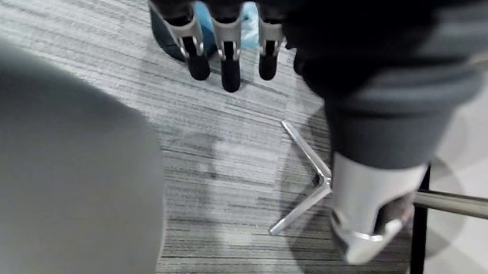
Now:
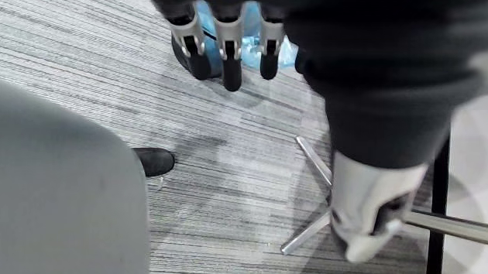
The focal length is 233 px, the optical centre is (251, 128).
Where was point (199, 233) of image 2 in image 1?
[187, 217]
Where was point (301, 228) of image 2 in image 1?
[288, 210]
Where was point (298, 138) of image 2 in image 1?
[284, 122]
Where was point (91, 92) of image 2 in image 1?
hidden
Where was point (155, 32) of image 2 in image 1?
[133, 15]
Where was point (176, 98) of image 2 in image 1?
[158, 84]
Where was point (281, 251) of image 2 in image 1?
[269, 232]
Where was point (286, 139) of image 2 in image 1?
[272, 123]
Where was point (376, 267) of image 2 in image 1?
hidden
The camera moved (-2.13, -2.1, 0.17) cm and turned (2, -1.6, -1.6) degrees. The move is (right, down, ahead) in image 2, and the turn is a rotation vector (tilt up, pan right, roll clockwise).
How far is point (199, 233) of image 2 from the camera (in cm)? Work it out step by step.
In image 1: (187, 217)
Lens distortion: small
Corrected for the turn = (187, 217) rotated by (-2, 1.6, 1.6) degrees = (191, 224)
Shift in y = 224 - 233 = -9 px, too small to triangulate
Depth ≈ 56.4 cm
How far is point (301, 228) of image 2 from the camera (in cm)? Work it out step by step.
In image 1: (288, 210)
Lens distortion: small
Corrected for the turn = (288, 210) rotated by (-2, 1.6, 1.6) degrees = (293, 221)
Shift in x = 293 - 301 = -8 px, too small to triangulate
Depth ≈ 66.9 cm
